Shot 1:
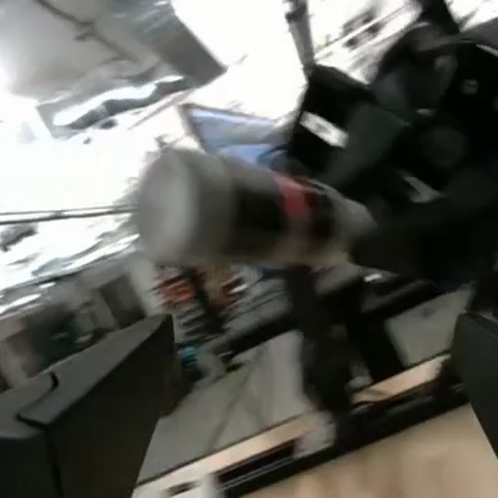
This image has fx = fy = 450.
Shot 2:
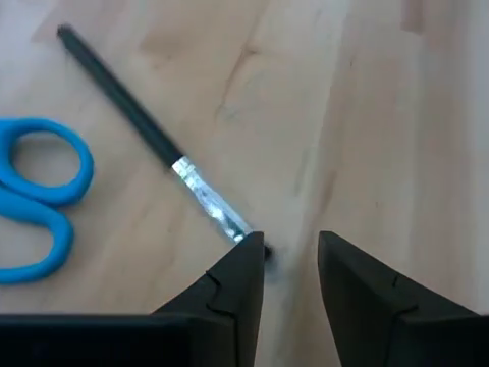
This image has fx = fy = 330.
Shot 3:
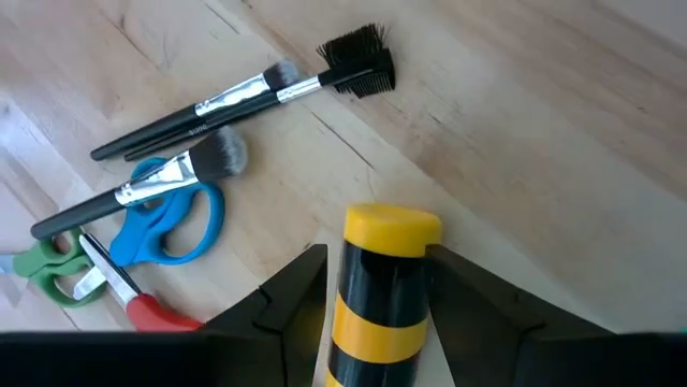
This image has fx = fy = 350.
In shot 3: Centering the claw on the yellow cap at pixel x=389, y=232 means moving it 0.3 cm to the right and 0.8 cm up.
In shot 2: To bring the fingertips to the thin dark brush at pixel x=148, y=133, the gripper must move 5.4 cm to the left, 3.2 cm up and 2.7 cm forward.
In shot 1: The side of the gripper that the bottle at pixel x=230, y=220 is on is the left.
